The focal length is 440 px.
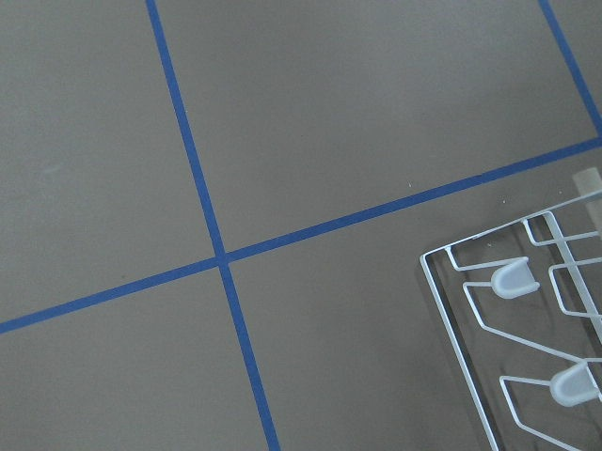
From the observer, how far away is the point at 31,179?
1.480 feet

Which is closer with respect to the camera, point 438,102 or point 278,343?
point 278,343

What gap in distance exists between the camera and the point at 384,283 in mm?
422

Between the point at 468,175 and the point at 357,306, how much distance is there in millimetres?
172

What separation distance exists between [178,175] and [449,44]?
1.029ft

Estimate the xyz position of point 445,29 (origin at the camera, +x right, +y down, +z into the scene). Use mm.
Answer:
(152, -209, 461)

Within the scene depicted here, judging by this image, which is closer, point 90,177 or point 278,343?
point 278,343

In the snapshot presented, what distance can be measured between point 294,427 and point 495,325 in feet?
0.690

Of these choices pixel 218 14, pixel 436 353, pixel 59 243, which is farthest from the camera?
pixel 218 14

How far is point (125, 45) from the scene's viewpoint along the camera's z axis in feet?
1.546

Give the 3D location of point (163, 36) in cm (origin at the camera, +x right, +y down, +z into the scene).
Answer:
(-14.9, -20.7, 47.2)

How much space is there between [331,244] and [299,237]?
0.106ft

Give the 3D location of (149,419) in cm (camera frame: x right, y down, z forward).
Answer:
(-14.3, 18.1, 41.0)

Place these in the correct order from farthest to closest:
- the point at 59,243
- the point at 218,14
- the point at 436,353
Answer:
1. the point at 218,14
2. the point at 59,243
3. the point at 436,353

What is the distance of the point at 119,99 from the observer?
0.462 m

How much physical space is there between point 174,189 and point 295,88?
0.163m

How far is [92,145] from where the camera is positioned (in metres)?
0.455

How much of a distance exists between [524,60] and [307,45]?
227 millimetres

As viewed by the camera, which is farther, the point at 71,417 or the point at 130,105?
the point at 130,105

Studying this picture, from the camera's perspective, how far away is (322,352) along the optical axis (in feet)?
1.357

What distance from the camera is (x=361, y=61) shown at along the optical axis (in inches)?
18.06

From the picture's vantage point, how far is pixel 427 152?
1.446ft

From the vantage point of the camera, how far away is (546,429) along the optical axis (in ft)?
1.294
